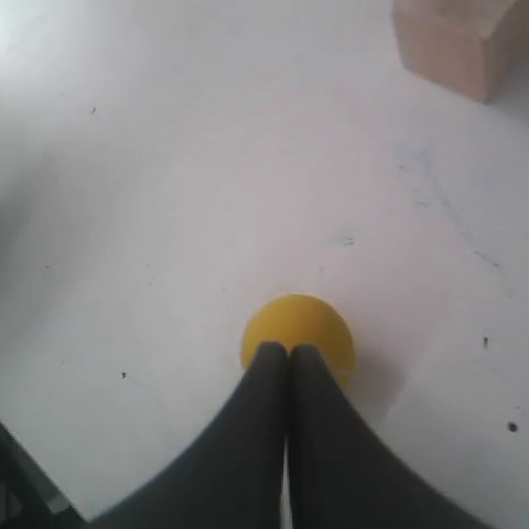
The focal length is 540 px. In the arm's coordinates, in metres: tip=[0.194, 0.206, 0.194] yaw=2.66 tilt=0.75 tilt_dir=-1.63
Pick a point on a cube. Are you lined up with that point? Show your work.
Cube: pixel (462, 44)
Going straight down, the gripper lands at: (406, 407)
Offset right in the picture ≈ 0.045 m
Offset up in the picture ≈ 0.188 m
Picture right, in the arm's axes = (cos(yaw), sin(yaw)) = (cos(2.66), sin(2.66)) = (-0.886, 0.463)
Picture up, in the arm's axes = (-sin(yaw), cos(yaw)) = (-0.463, -0.886)
Move = offset right × picture right + offset up × picture up = 0.045 × (-0.886, 0.463) + 0.188 × (-0.463, -0.886) = (-0.127, -0.146) m
Goal = tip + move = (0.194, 0.206) + (-0.127, -0.146) = (0.067, 0.060) m
Length of the move = √((-0.127)² + (-0.146)²) = 0.194 m
Lined up (within 0.02 m)? 0.194 ≥ 0.02, so no
